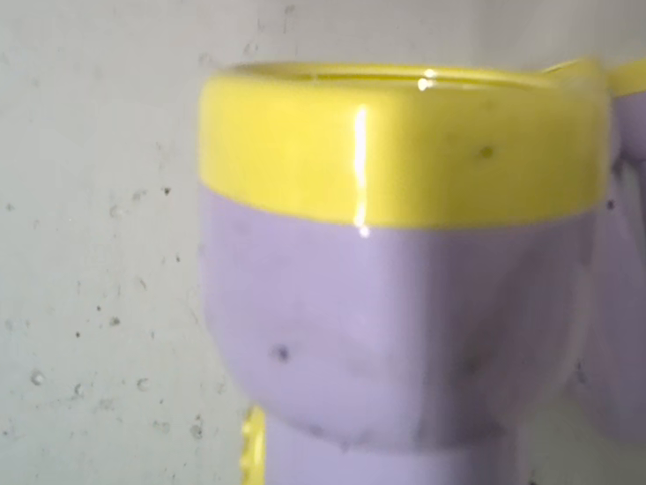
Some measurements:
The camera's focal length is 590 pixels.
Prompt: I'd like the distance from the camera to the point at (x=23, y=13).
Response: 18.1 cm

Prompt: Does the point at (x=538, y=47) sit beyond the 30 cm mark from the camera? (yes/no)
Response: No

Prompt: How far does the point at (x=317, y=177) lie from the point of view of this shot?
Response: 5.4 cm

Prompt: Please report the distance between the lens and the point at (x=154, y=324).
Response: 19.4 cm

Prompt: Is it the point at (x=612, y=85) or the point at (x=325, y=347) that's closer to the camera?
Response: The point at (x=325, y=347)

Prompt: If I'm looking through this camera, how far away is the point at (x=154, y=192)?
Response: 19.1 cm

Prompt: Can you estimate how far the point at (x=317, y=177) is from the point at (x=23, y=13)?
Response: 16.5 cm

